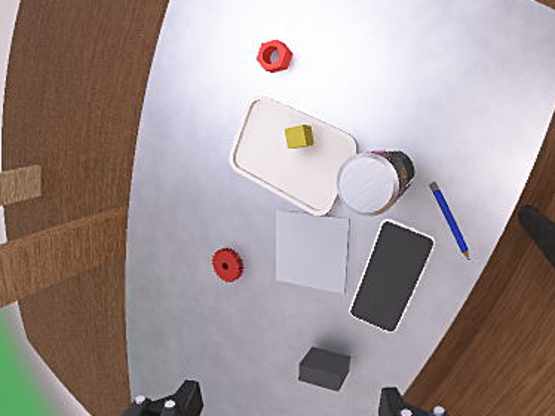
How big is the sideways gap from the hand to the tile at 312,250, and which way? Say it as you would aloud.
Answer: nine millimetres to the right
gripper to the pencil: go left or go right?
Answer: right
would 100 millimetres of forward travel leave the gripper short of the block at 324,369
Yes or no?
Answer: yes
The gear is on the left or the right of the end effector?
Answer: left
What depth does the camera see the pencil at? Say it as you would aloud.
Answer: three hundred sixty-six millimetres
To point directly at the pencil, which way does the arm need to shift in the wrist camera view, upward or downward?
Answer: up
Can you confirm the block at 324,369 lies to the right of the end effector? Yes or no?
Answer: yes
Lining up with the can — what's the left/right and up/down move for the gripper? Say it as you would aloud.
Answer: sixty millimetres to the right, ninety millimetres up
